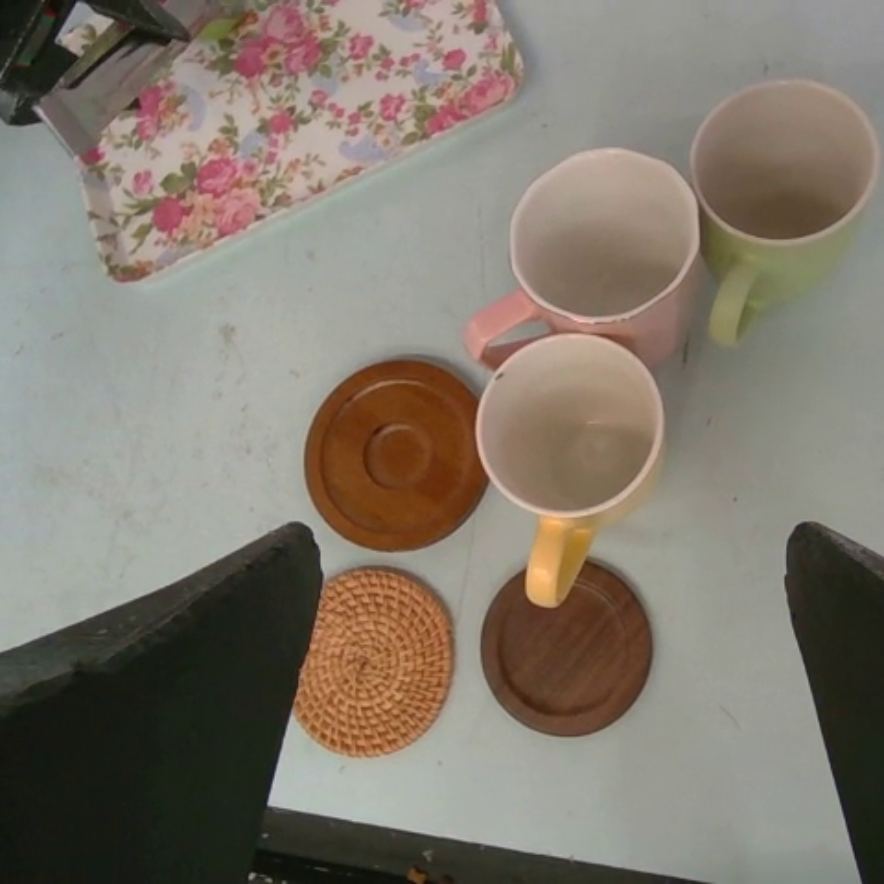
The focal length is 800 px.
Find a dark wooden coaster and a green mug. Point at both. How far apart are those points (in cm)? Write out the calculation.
Dark wooden coaster: pixel (564, 654), depth ≈ 41.0 cm
Green mug: pixel (787, 151), depth ≈ 37.8 cm
Gap across the image ≈ 27.1 cm
Depth gap = 41.0 - 37.8 = 3.2 cm
Distance = sqrt(gap across the image^2 + depth gap^2) = sqrt(27.1^2 + 3.2^2) = 27.3 cm
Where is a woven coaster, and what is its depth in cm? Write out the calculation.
Pixel: (380, 654)
Edges: (355, 755), (403, 574)
Apparent span = sqrt((403 - 355)^2 + (755 - 574)^2) = 187 px
Actual span ≈ 9.9 cm
Distance = focal length * actual span / apparent span = 800 * 9.9 / 187 = 42.4 cm
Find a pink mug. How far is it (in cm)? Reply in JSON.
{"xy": [606, 234], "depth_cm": 38.3}
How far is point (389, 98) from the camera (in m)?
0.507
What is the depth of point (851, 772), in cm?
11.5
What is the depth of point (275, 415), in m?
0.476
